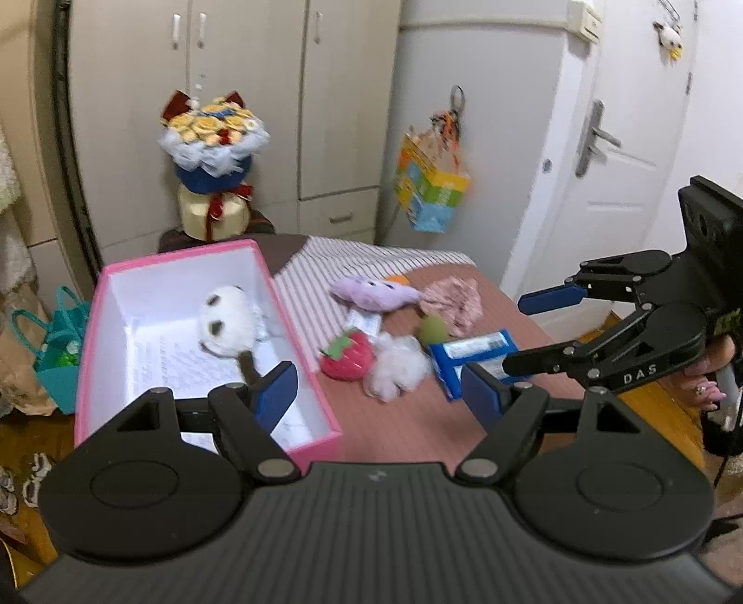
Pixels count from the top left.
> If I poke the flower bouquet on its right side, will it slide toward the centre of the photo?
no
> If the robot grabbed the red strawberry plush at [348, 356] when it meant to grab the flower bouquet, did it err to the right or left?
right
> Switching sharp focus from the flower bouquet to the purple bird plush at [372, 293], should the focus distance move nearer or farther?
nearer
> From the camera's view, the space between the red strawberry plush at [348, 356] and the blue packet at [474, 351] lies on which side of the blue packet at [474, 351], left or right?
left
> Looking from the camera, should the label 'the purple bird plush at [372, 293] is on the left of the white panda plush at [227, 321]' be rejected?
yes
